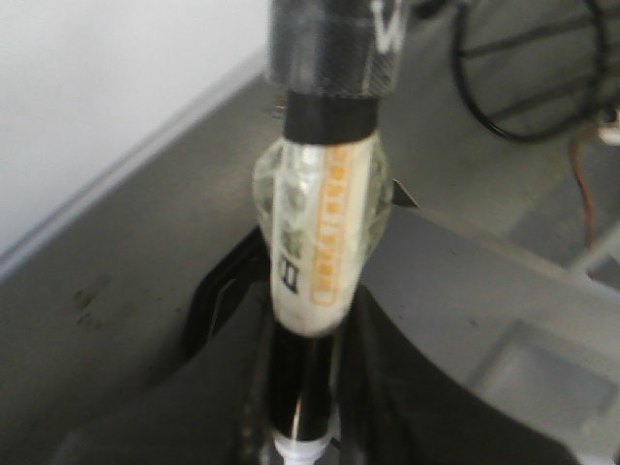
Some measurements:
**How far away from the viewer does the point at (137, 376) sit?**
0.882 m

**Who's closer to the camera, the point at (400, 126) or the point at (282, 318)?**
the point at (282, 318)

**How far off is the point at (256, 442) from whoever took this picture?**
0.067 m

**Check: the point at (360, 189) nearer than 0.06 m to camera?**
no

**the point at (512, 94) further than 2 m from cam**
no

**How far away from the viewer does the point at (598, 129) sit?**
1.319 m

